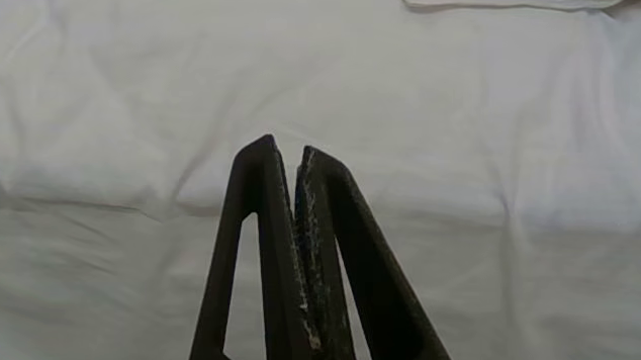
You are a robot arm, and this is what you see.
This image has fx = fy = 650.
(1) How far does the camera sit from point (585, 56)?
Solution: 33.9 centimeters.
(2) What depth would a depth sensor at the camera report for point (431, 116)?
Solution: 30.9 centimeters.
(3) How much distance separates the camera from point (180, 256)?
Solution: 31.2 centimeters.
(4) Let me know the depth of point (566, 220).
Solution: 30.7 centimeters.
(5) Measure point (431, 116) to point (383, 50), straight line.
Solution: 4.1 centimeters.
(6) Can you tell how far point (383, 50) is from the camera?
Solution: 32.2 centimeters.
